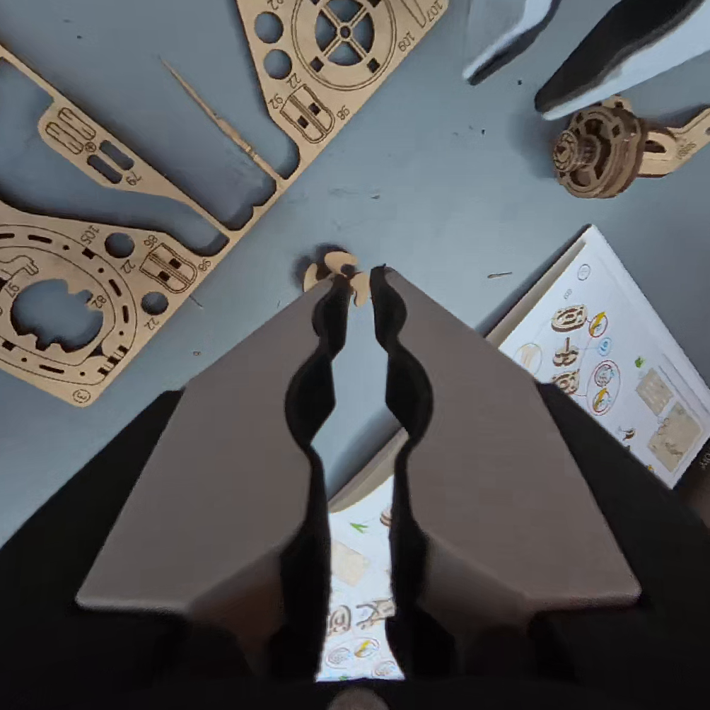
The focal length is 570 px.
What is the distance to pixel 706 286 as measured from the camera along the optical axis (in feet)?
0.804

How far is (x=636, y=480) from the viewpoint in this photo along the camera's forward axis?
0.259ft

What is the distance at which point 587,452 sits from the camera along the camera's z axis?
3.29 inches

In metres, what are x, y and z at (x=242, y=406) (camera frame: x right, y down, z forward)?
(-0.018, 0.008, 0.093)

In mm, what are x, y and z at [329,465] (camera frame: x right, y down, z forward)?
(-10, 42, 223)

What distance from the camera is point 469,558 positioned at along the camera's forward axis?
0.227ft

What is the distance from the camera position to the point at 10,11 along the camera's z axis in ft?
0.442

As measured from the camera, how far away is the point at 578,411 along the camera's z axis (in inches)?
3.59

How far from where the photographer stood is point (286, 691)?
0.178ft

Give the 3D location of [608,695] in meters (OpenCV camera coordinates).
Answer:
(0.025, 0.033, 0.057)

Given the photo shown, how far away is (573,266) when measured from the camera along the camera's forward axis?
0.696ft

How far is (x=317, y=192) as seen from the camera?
6.93 inches
